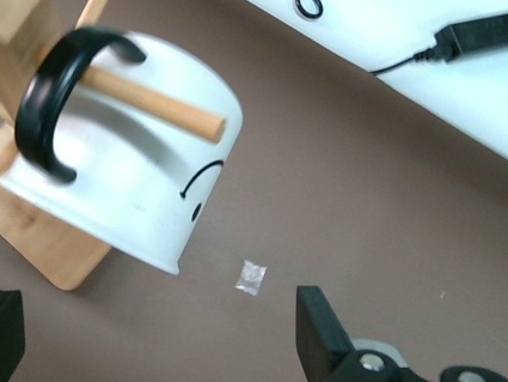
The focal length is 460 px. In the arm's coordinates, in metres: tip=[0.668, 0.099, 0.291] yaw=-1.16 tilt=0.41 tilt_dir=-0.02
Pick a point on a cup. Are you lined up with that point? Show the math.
Cup: pixel (134, 173)
Going straight down, the gripper lands at: (128, 274)
Gap right in the image ≈ -0.010 m
Gap up in the image ≈ 0.047 m
Image right, in the arm's axes = (cos(yaw), sin(yaw)) = (cos(-1.16), sin(-1.16)) = (0.399, -0.917)
Image up, in the arm's axes = (-sin(yaw), cos(yaw)) = (0.917, 0.399)
Move = gap right * image right + gap up * image up = -0.010 * (0.399, -0.917) + 0.047 * (0.917, 0.399) = (0.039, 0.028) m
Goal = tip + move = (0.668, 0.099) + (0.039, 0.028) = (0.707, 0.127) m
Length of the move = sqrt(0.039^2 + 0.028^2) = 0.048 m
Lined up (within 0.02 m)? 0.048 >= 0.02, so no
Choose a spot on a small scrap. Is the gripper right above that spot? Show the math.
Small scrap: pixel (251, 277)
Going straight down, the gripper lands at: (128, 274)
Gap right in the image ≈ 0.123 m
Gap up in the image ≈ -0.007 m
Image right, in the arm's axes = (cos(yaw), sin(yaw)) = (cos(-1.16), sin(-1.16)) = (0.399, -0.917)
Image up, in the arm's axes = (-sin(yaw), cos(yaw)) = (0.917, 0.399)
Move = gap right * image right + gap up * image up = 0.123 * (0.399, -0.917) + (-0.007) * (0.917, 0.399) = (0.043, -0.116) m
Goal = tip + move = (0.668, 0.099) + (0.043, -0.116) = (0.711, -0.017) m
Length of the move = sqrt(0.043^2 + (-0.116)^2) = 0.124 m
Lined up (within 0.02 m)? 0.124 >= 0.02, so no
